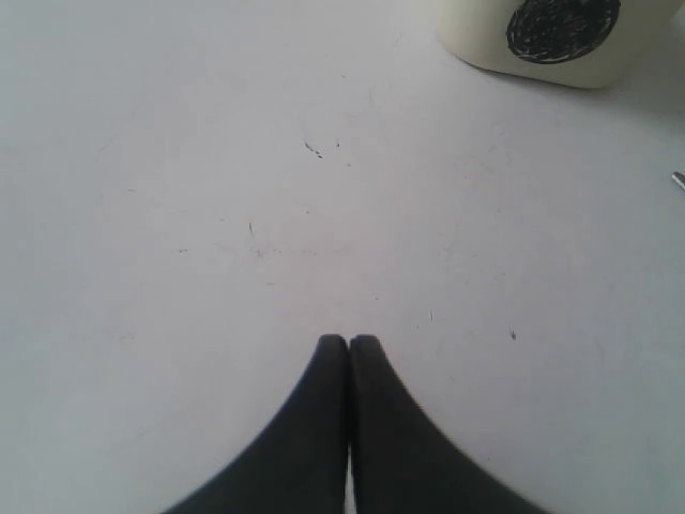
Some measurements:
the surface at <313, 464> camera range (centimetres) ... 7
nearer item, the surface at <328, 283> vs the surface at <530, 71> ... surface at <328, 283>
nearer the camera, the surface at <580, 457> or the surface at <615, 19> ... surface at <580, 457>
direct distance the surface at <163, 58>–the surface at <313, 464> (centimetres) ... 37
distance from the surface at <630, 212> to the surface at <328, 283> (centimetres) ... 23
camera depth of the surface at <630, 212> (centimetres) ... 37
